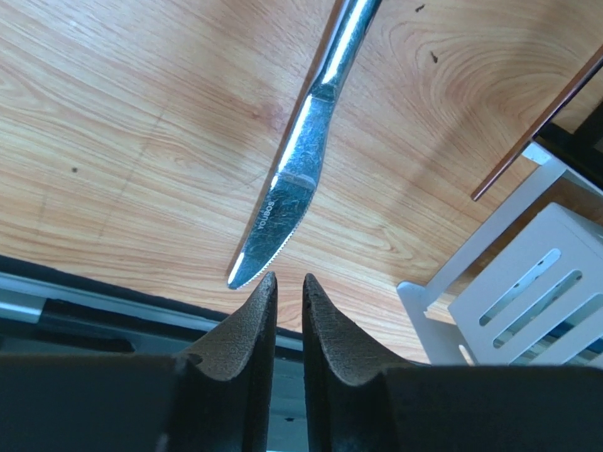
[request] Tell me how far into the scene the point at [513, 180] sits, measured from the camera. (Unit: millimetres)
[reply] Approx. 209mm.
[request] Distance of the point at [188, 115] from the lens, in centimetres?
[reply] Approx. 15.8cm.
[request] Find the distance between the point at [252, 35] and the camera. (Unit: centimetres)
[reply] Approx. 14.4cm.
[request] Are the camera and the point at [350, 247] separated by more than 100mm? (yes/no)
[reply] Yes.
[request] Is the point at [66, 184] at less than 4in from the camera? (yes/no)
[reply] No.
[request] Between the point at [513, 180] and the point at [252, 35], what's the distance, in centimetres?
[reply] Approx. 14.8cm.
